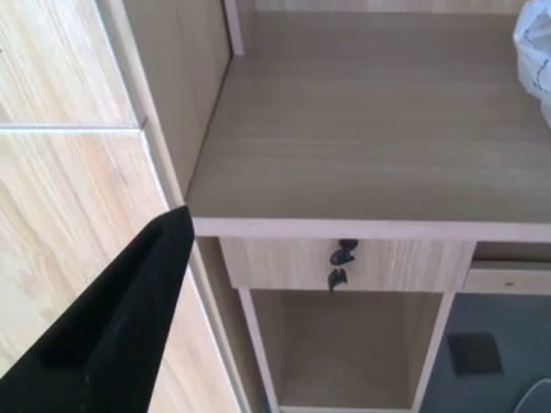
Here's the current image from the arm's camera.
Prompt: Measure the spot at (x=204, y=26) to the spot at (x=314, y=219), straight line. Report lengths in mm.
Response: My estimate is 282 millimetres.

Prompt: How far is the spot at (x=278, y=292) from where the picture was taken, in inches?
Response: Approximately 37.8 inches.

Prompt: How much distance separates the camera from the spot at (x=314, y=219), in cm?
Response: About 52.0 centimetres.

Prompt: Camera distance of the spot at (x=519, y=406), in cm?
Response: The spot at (x=519, y=406) sits about 102.5 centimetres away.

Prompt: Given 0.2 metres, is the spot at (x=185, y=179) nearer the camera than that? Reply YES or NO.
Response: NO

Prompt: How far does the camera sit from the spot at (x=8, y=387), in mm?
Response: Roughly 81 millimetres.

